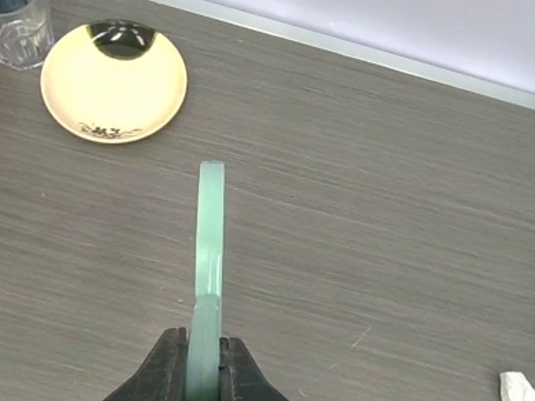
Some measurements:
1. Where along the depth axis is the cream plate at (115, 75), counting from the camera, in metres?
0.577
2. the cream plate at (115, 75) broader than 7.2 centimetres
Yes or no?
yes
